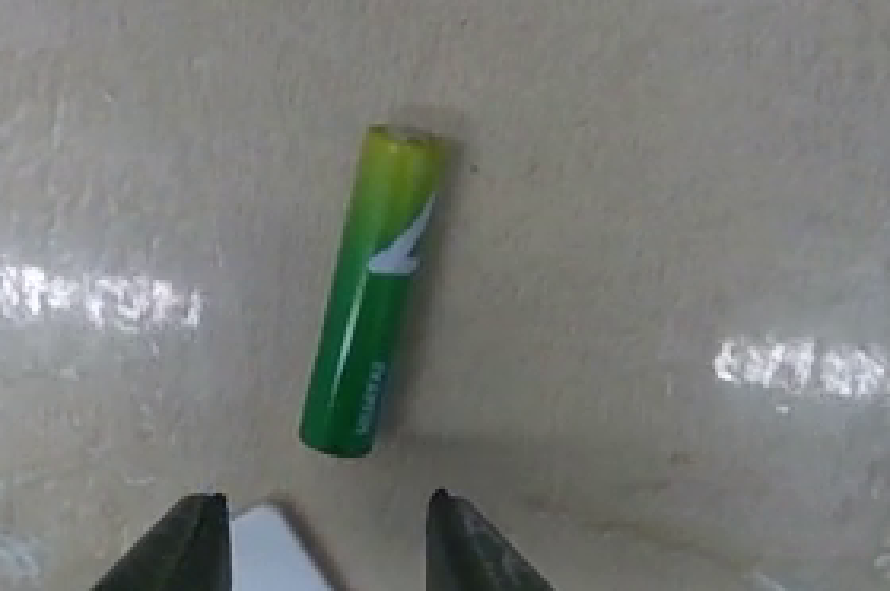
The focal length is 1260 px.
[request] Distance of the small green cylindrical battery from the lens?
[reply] 154 millimeters
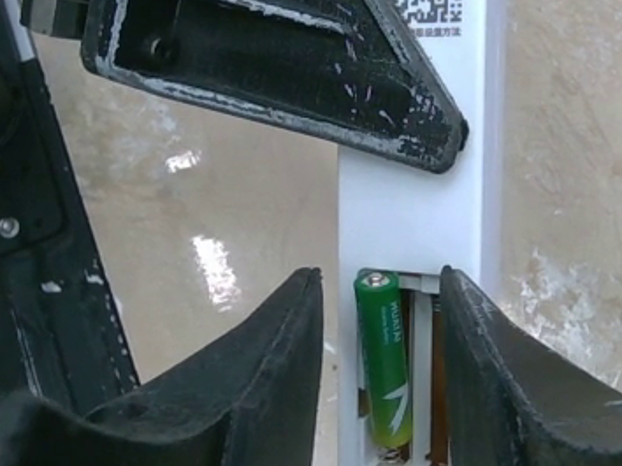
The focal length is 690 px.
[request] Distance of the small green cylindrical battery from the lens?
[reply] 154 millimeters
